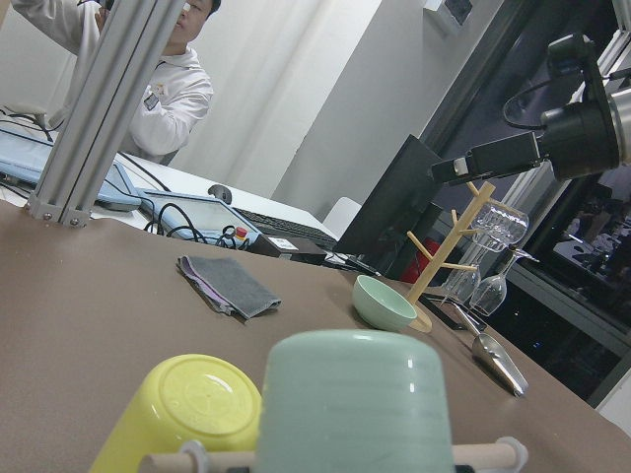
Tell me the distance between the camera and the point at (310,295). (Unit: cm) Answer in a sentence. Its depth is about 83.3 cm.
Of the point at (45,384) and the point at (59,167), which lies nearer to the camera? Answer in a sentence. It's the point at (45,384).
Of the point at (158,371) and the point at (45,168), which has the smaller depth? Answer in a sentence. The point at (158,371) is in front.
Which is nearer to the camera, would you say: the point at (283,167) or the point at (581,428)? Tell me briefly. Should be the point at (581,428).
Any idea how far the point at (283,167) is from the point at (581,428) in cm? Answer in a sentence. The distance is about 196.2 cm.
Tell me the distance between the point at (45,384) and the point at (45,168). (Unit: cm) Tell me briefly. Around 30.1 cm.
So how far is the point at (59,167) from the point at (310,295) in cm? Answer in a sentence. My estimate is 45.2 cm.
